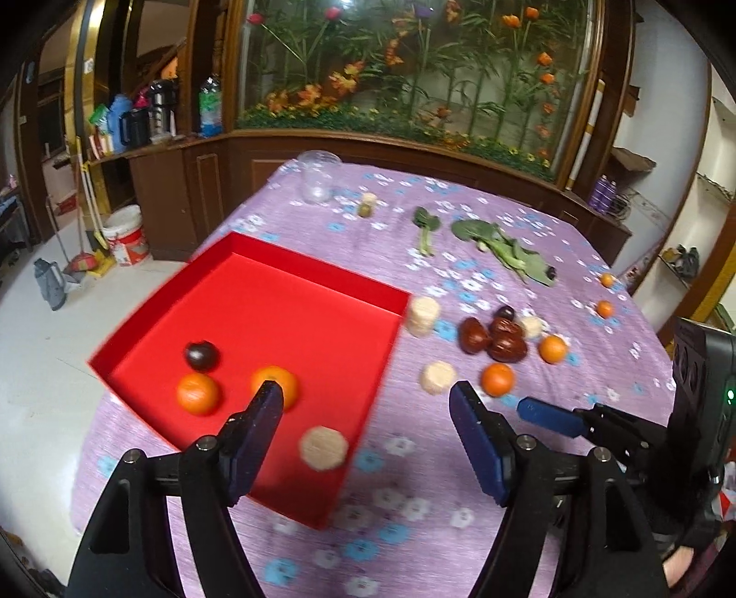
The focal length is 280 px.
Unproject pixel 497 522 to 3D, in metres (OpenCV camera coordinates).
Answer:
(0.105, 0.171, 0.162)

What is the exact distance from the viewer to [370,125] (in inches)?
45.67

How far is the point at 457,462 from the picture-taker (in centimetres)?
20.1

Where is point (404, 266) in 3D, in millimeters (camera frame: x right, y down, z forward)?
(51, -59, 377)

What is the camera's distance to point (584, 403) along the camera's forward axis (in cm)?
25.1

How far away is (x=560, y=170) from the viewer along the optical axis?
1163mm

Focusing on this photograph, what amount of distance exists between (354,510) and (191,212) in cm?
158.1

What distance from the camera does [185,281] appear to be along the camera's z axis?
264 millimetres

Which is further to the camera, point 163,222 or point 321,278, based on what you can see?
point 163,222

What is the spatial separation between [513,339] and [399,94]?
4.300ft

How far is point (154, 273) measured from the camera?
53.60 inches

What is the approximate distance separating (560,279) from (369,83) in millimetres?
1191

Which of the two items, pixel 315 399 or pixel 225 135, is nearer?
pixel 315 399

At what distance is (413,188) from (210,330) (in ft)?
1.79

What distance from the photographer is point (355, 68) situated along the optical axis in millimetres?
939

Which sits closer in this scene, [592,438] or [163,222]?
[592,438]

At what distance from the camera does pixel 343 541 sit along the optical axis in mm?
148

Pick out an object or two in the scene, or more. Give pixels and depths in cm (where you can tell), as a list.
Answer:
- small green fruit [365,210]: 46.6 cm
- clear plastic cup [318,182]
- dark plum [201,355]: 20.7 cm
- red tray [295,295]: 30.5 cm
